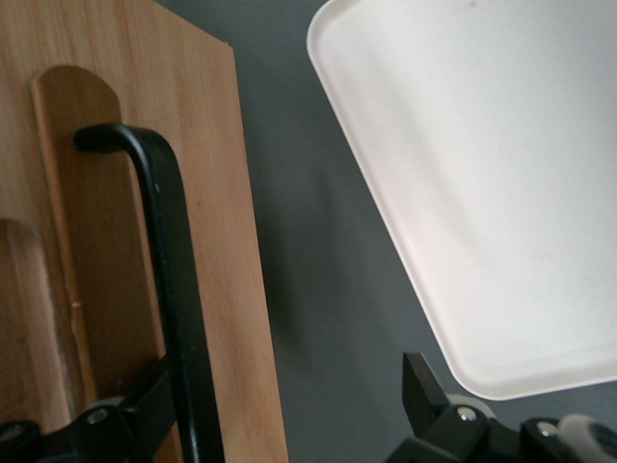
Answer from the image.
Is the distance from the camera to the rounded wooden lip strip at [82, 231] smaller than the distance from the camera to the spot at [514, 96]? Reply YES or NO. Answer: YES.
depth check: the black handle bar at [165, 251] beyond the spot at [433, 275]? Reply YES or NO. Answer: NO.
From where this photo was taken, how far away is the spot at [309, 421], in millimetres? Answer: In camera coordinates, the spot at [309, 421] has a depth of 408 millimetres.
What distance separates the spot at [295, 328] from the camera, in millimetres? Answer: The depth of the spot at [295, 328] is 400 millimetres.
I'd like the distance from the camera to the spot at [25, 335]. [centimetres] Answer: The z-distance from the camera to the spot at [25, 335] is 11.3 centimetres.
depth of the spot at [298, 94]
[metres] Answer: In camera coordinates, the spot at [298, 94] has a depth of 0.366 metres.
